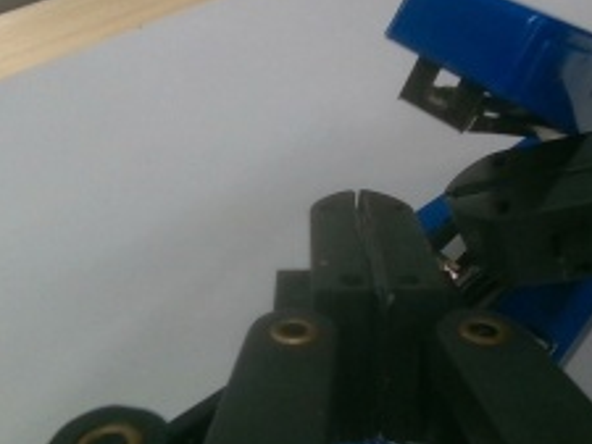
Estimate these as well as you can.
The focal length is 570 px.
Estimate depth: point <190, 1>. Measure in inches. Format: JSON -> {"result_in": 12.9}
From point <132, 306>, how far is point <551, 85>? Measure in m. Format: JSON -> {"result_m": 0.120}
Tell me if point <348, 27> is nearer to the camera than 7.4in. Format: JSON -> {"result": false}
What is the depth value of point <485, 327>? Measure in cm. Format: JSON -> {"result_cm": 6.0}
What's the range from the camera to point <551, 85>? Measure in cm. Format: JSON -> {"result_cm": 9.4}
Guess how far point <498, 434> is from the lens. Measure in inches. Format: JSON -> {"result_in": 1.9}
